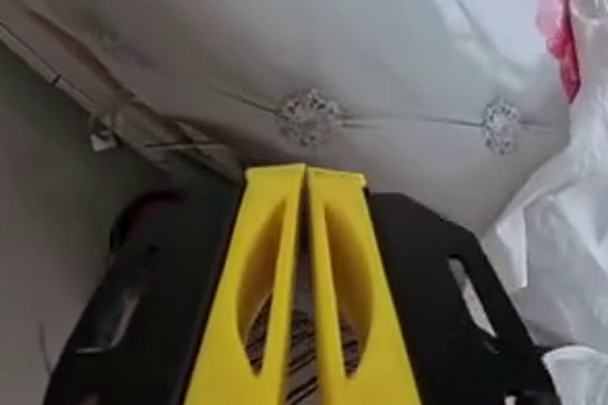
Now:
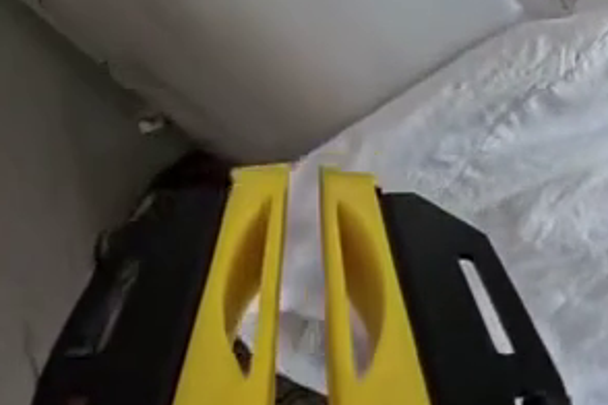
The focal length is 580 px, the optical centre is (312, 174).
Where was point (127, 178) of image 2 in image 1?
[84, 209]
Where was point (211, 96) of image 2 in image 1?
[148, 31]
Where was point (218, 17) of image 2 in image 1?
out of view
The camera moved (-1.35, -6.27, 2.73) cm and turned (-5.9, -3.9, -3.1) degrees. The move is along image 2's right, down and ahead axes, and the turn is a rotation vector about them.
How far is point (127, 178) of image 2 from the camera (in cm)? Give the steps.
Match in image 1: (84, 209)
Lens distortion: too large to triangulate
Depth ≈ 90.8 cm
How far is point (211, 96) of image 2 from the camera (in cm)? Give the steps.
Match in image 1: (148, 31)
Lens distortion: small
Without the rotation = (148, 31) rotated by (5.9, 3.9, 3.1) degrees = (195, -39)
Parallax in y = -39 − 96 = -135 px
Pixels from centre = -39 − 174 = -213 px
Depth = (focal length × move down − pixels from centre × move ahead) / parallax = (580 × (-6.27) − (-213) × 2.73) / (-135) = (-3636.6 − (-581.49)) / (-135) = -3055.11 / (-135) = 22.6 cm
